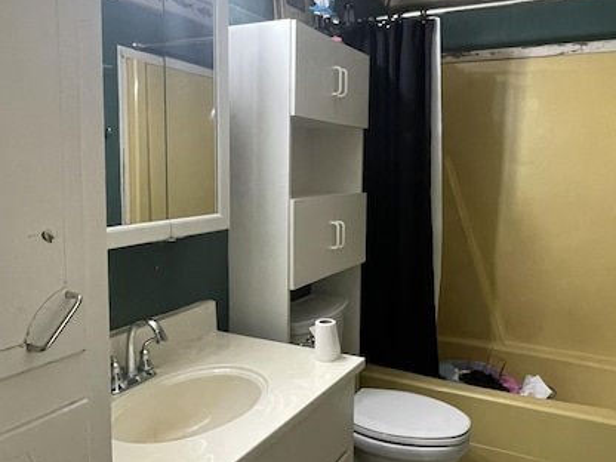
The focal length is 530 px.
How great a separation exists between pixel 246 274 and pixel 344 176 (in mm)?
614

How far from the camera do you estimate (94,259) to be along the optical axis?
681 mm

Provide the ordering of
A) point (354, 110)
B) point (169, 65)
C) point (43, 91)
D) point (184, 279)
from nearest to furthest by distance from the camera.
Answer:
1. point (43, 91)
2. point (169, 65)
3. point (184, 279)
4. point (354, 110)

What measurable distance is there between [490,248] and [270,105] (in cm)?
173

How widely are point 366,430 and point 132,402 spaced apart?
812mm

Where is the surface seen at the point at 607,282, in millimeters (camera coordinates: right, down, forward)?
(1517, 256, 2641)

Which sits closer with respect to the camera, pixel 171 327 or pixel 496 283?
pixel 171 327

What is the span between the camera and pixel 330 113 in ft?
5.97

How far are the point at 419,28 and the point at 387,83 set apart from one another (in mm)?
262

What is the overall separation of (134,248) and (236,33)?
0.75 metres

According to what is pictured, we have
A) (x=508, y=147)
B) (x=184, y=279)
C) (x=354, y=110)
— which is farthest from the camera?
(x=508, y=147)

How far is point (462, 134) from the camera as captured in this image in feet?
9.35

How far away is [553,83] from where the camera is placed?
2.62 metres

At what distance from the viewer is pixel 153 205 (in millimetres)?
1323

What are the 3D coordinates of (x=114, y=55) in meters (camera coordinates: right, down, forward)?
(-0.45, -0.41, 1.21)

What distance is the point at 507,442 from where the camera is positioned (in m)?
2.10

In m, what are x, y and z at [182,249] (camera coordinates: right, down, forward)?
(-0.38, 0.05, 1.61)

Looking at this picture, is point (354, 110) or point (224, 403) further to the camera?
point (354, 110)

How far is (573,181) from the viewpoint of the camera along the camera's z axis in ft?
8.70

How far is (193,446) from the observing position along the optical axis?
1.04 metres

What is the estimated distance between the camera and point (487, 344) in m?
2.92

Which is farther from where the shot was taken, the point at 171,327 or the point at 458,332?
the point at 458,332

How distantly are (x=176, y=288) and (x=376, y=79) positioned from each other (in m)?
1.28
